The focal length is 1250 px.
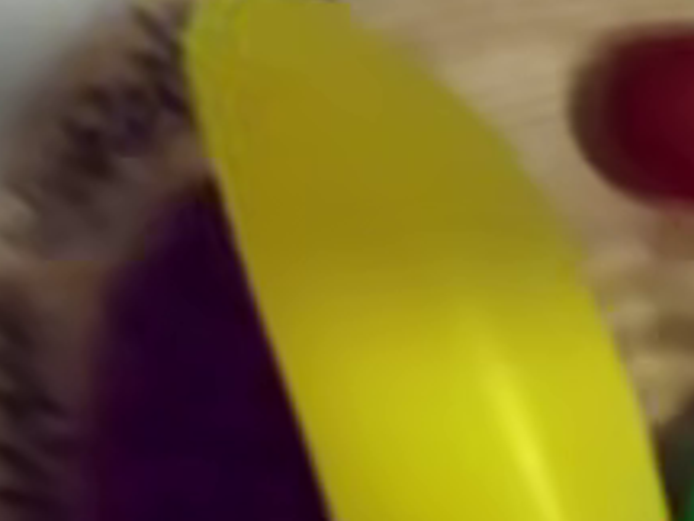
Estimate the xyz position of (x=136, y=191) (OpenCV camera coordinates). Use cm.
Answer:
(-5.9, -1.9, 34.3)

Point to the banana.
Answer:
(438, 438)

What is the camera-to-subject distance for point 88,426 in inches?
13.32

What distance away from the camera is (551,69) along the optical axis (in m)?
0.355

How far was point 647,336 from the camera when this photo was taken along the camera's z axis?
1.174ft

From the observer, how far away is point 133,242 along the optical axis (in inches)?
13.49

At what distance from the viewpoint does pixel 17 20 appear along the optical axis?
1.156ft

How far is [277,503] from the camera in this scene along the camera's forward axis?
1.108 ft

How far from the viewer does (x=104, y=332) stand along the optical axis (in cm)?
34.1

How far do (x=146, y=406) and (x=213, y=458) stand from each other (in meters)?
0.023

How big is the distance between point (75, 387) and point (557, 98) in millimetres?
160

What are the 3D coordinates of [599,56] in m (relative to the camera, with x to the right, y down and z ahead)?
(0.073, -0.060, 0.355)

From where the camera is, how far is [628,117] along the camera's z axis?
0.327 meters

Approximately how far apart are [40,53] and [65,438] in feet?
0.363
